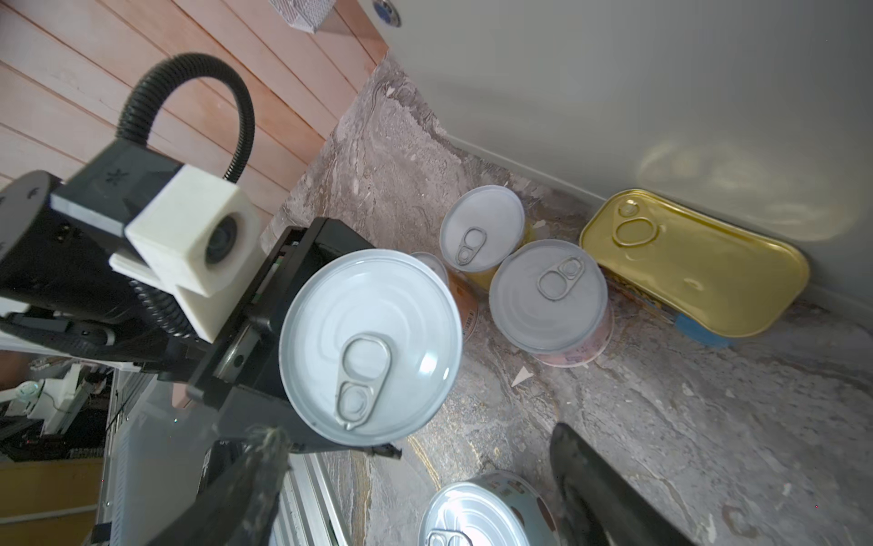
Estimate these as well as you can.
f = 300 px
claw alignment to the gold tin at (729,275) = right: 172mm / up: 10mm
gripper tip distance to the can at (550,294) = 147mm
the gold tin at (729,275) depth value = 165mm
